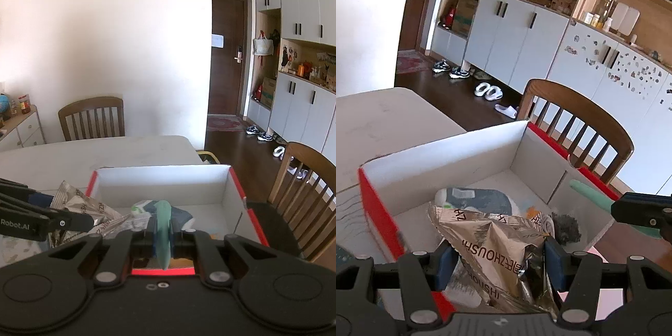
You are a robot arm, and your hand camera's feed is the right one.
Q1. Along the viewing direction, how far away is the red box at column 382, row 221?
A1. Around 23.5 centimetres

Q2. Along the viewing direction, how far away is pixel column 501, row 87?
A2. Around 249.0 centimetres

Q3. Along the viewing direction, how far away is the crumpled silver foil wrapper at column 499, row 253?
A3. Around 13.0 centimetres

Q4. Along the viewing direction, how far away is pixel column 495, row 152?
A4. Around 42.0 centimetres

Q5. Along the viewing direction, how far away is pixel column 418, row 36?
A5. Around 275.8 centimetres

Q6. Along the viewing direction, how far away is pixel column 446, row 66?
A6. Around 256.1 centimetres

